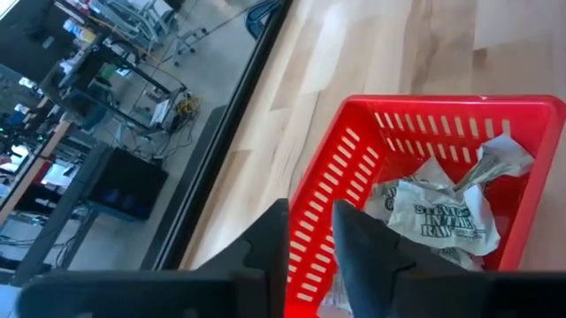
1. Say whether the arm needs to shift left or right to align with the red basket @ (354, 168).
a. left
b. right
b.
